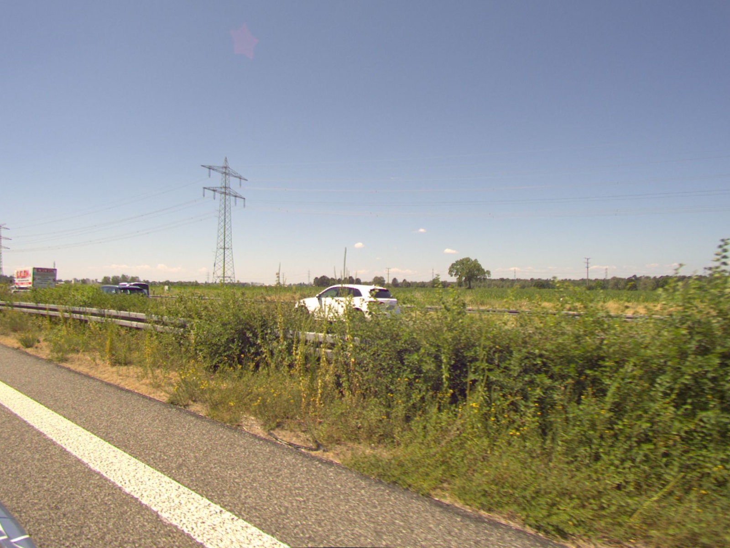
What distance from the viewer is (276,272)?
679cm

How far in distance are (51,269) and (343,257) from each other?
6051 cm

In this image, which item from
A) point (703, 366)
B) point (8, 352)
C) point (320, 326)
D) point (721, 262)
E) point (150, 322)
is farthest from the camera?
point (8, 352)

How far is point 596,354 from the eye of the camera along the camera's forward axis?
12.1ft

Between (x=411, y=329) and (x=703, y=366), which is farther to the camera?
(x=411, y=329)

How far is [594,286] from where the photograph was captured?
4.67 metres

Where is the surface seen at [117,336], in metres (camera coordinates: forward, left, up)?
(9.71, 5.44, -1.33)

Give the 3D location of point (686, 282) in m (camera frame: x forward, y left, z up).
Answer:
(3.34, -2.28, -0.06)

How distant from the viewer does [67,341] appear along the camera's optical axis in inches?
415

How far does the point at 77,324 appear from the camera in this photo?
36.7ft

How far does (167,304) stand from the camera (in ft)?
29.1

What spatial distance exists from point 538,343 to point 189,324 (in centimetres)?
589

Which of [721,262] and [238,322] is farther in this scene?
[238,322]

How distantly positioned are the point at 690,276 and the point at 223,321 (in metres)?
5.82

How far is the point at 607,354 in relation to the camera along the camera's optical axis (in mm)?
3700

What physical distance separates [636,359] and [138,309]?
9.37m

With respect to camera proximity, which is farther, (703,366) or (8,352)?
(8,352)

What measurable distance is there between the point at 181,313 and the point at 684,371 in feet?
23.9

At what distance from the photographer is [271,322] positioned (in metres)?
6.47

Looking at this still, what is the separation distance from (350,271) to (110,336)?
25.9 feet

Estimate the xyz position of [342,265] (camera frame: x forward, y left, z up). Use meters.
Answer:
(5.28, 0.26, 0.10)

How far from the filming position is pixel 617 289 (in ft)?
13.0

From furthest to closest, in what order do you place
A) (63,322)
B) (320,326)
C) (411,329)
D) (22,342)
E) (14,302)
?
1. (14,302)
2. (63,322)
3. (22,342)
4. (320,326)
5. (411,329)
